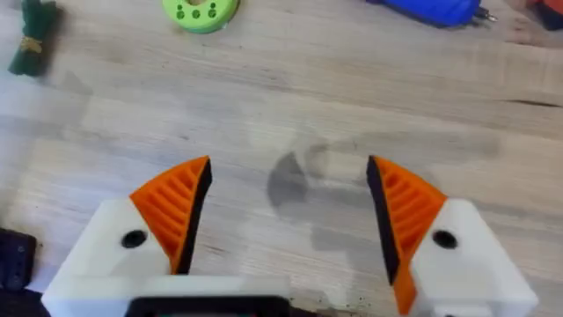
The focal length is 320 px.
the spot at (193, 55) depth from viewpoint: 38.9 cm.
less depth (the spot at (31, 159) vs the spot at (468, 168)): The spot at (468, 168).
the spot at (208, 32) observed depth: 38.1 cm.
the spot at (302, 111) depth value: 37.1 cm.
